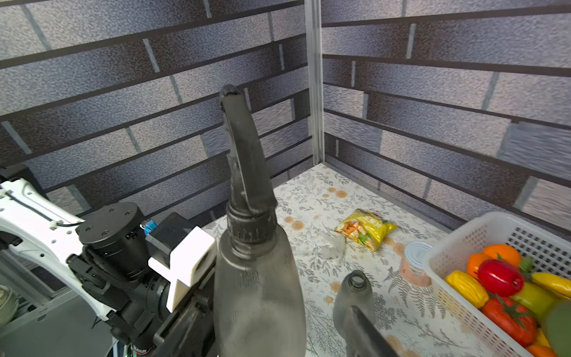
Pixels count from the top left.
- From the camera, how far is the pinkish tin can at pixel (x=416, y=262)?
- 533 mm
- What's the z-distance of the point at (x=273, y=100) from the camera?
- 824 mm
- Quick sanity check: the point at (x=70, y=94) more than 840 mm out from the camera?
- Nope
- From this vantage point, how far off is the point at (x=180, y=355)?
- 72 mm
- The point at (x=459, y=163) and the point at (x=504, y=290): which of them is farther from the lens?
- The point at (x=459, y=163)
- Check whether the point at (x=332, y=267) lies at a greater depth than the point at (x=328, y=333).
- Yep
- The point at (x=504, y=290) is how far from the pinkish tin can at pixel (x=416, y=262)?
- 140 mm
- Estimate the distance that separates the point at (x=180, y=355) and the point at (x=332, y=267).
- 585 mm
